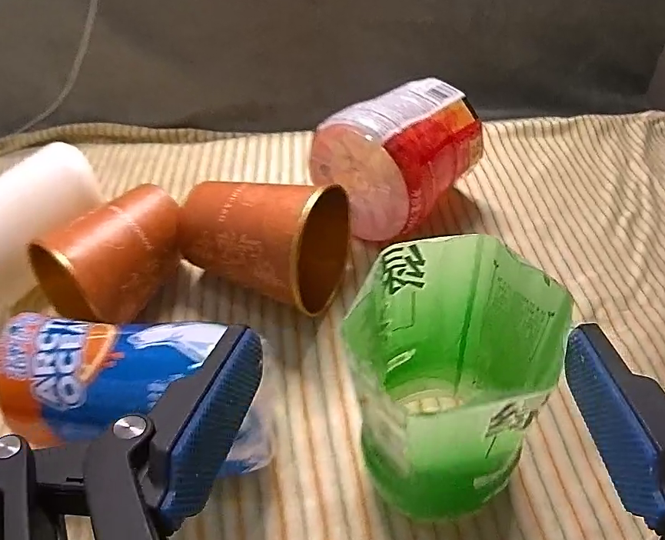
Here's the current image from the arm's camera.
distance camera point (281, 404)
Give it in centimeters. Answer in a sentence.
Seen from the camera, point (281, 404) lies at a depth of 23.1 centimeters.

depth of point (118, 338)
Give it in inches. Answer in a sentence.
Seen from the camera, point (118, 338) lies at a depth of 7.2 inches.

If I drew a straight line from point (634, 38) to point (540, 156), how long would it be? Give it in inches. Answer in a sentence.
The straight-line distance between point (634, 38) and point (540, 156) is 8.9 inches.

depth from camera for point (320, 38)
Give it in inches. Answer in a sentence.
Point (320, 38) appears at a camera distance of 15.2 inches.

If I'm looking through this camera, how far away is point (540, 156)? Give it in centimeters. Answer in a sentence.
Point (540, 156) sits 36.7 centimeters from the camera.

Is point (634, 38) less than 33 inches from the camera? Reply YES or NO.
YES

